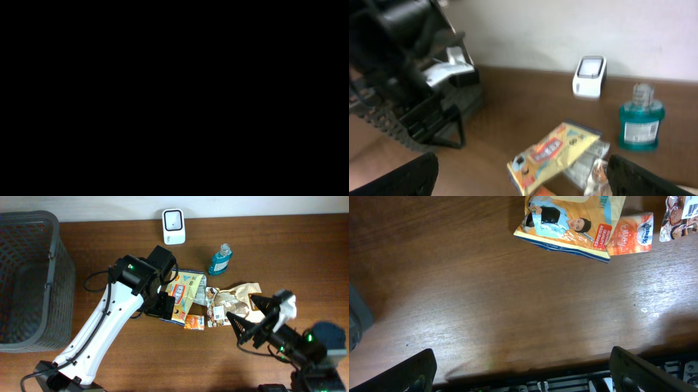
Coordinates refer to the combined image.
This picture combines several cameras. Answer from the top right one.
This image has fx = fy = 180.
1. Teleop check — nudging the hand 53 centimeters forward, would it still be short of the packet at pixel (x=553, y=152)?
no
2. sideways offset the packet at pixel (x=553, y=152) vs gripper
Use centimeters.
Approximately 7.4 centimeters to the right.
